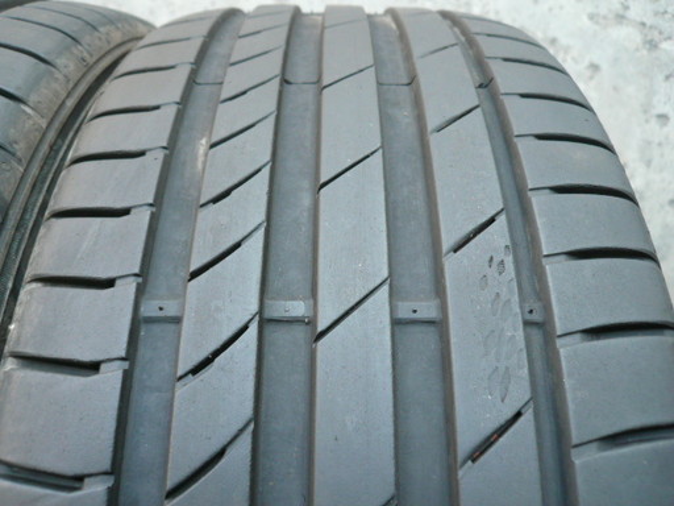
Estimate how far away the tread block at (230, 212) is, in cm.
17.7
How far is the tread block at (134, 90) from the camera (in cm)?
21.7
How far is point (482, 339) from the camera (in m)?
0.15
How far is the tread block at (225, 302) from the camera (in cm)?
16.2
